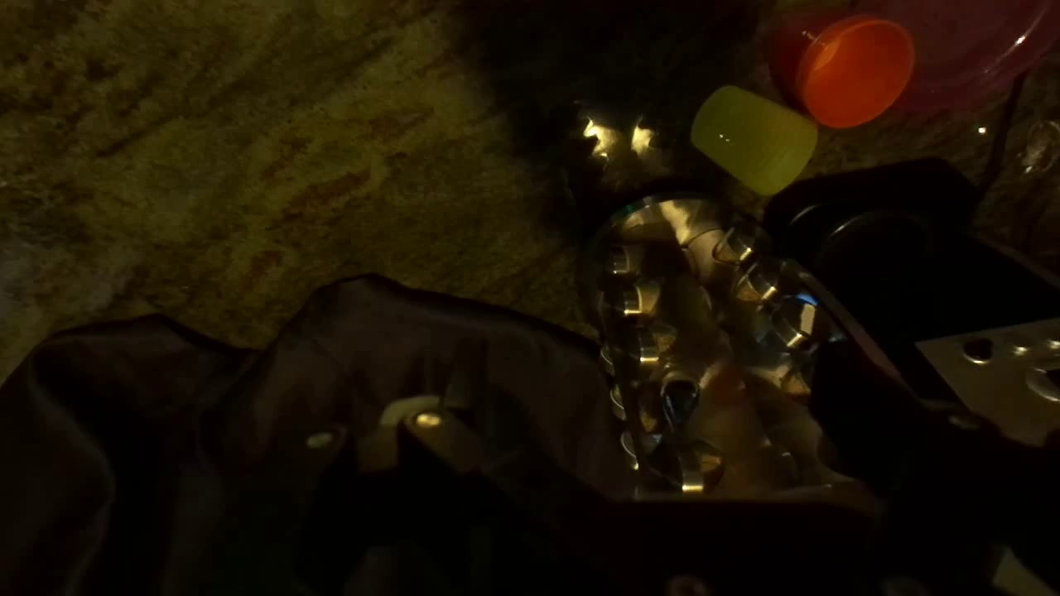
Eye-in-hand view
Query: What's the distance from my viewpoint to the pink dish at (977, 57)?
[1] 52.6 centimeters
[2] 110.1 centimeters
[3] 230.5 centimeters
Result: [1] 52.6 centimeters
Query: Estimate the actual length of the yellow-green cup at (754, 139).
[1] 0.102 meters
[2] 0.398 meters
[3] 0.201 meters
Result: [1] 0.102 meters
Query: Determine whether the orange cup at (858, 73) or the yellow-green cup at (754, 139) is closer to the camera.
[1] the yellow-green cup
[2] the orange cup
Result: [2] the orange cup
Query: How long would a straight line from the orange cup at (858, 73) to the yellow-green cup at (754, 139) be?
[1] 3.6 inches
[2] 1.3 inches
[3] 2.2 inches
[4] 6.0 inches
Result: [1] 3.6 inches
